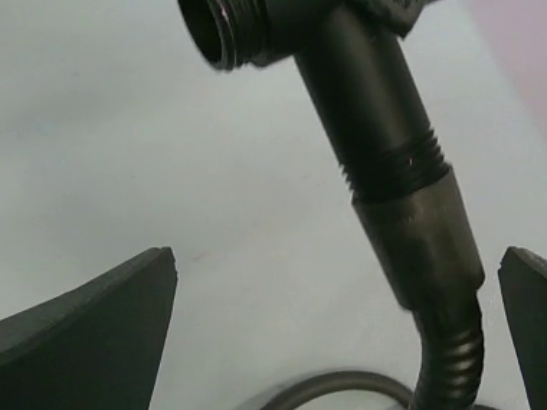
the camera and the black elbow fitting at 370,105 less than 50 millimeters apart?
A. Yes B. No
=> B. No
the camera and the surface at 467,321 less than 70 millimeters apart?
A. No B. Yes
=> A. No
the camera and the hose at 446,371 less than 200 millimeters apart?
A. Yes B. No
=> A. Yes
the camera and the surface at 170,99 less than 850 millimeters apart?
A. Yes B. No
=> A. Yes
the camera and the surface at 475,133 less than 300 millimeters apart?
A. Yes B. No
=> B. No
